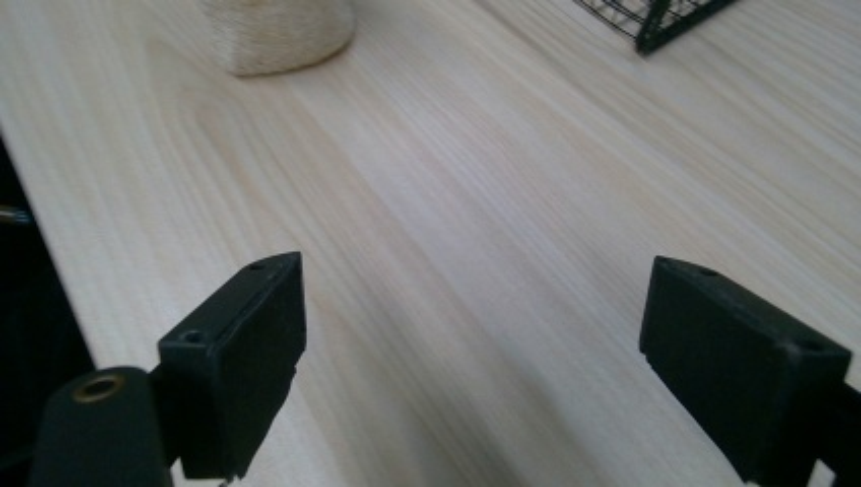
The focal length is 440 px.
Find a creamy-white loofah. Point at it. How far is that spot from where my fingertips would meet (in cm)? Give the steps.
Where the fingertips would meet: pixel (464, 269), depth ≈ 11.2 cm
Creamy-white loofah: pixel (277, 35), depth ≈ 17.3 cm
Ahead = object depth - fingertip depth = 17.3 - 11.2 = 6.1 cm
Right of the fingertips ≈ -6.9 cm
Down from the fingertips ≈ -8.8 cm
Straight-line distance = √(ahead² + right² + down²) = √(6.1² + (-6.9)² + (-8.8)²) = 12.7 cm
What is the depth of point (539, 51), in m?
0.196
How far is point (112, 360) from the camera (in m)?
0.139
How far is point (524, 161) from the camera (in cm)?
17.0
